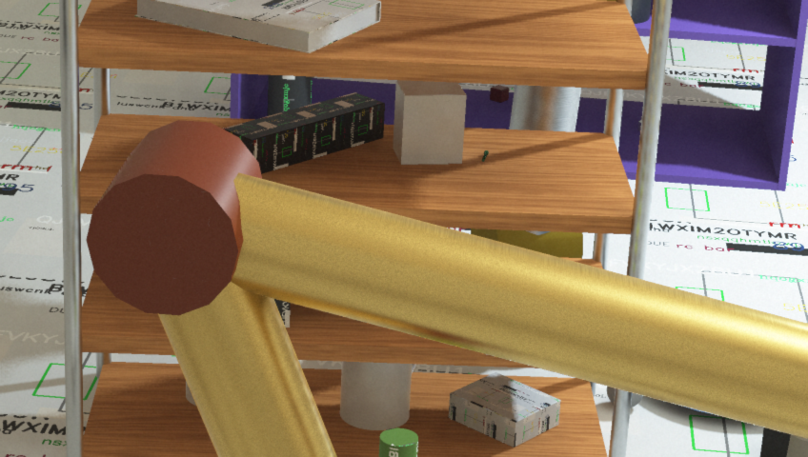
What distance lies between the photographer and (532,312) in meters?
1.297

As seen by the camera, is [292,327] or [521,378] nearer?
[292,327]

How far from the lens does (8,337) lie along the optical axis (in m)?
2.226

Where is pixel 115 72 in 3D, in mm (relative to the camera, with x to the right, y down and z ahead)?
(-447, -242, 3121)

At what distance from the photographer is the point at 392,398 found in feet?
6.625

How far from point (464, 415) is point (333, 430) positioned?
0.443 feet

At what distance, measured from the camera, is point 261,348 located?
1329 mm

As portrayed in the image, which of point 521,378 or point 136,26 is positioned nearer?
point 136,26

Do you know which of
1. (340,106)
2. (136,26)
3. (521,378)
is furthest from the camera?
(521,378)

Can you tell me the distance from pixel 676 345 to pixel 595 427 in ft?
2.520

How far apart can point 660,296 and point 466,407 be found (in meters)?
0.745

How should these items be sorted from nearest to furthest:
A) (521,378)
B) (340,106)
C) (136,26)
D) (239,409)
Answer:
1. (239,409)
2. (136,26)
3. (340,106)
4. (521,378)

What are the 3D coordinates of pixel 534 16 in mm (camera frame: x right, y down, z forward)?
(125, -204, 1939)

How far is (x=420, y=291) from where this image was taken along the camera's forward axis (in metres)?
1.296

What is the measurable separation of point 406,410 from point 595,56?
0.439 metres

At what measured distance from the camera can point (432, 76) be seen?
178.8 centimetres

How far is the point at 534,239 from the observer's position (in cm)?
218.8

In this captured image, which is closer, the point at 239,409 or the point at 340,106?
the point at 239,409

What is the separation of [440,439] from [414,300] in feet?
2.428

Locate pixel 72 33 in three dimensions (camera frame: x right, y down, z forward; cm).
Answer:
(-29.0, -17.0, 176.0)

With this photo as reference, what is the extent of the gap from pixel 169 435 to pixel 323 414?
162 millimetres

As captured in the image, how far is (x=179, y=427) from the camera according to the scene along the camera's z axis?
6.603ft

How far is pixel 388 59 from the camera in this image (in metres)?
1.787
